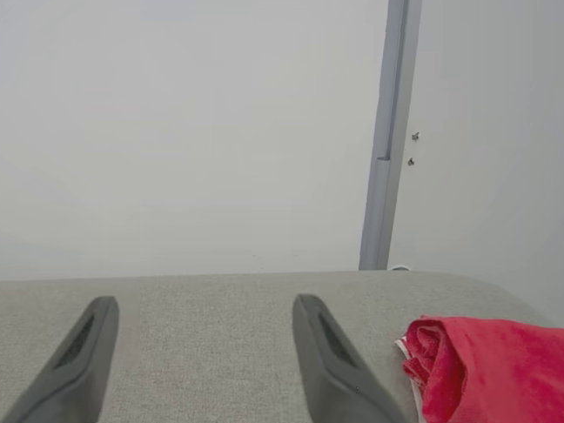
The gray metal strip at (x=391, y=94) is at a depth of 0.652 metres.
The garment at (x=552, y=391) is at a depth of 0.277 metres.
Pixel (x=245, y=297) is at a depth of 0.433 metres.
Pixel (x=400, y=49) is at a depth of 0.636 metres.
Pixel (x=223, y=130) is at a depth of 0.612 metres.
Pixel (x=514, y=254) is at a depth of 0.777 metres.
